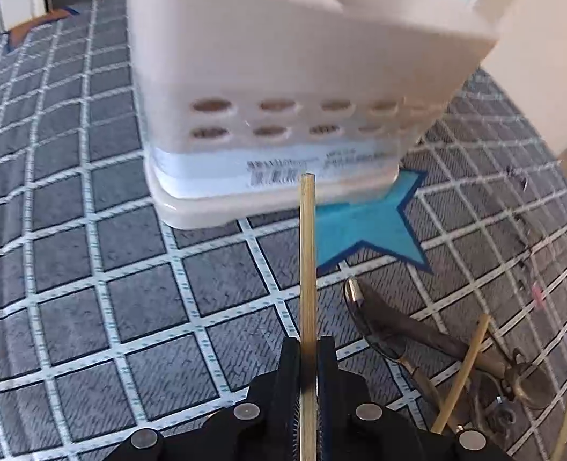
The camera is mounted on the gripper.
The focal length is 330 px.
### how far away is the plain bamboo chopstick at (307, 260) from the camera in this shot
12.4 cm.

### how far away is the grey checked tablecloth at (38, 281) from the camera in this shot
14.5 cm.

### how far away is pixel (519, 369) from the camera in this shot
17.3 cm.

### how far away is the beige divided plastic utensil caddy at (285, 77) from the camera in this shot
10.7 cm.

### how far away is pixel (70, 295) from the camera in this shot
14.6 cm.

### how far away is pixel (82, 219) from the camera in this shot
16.9 cm.

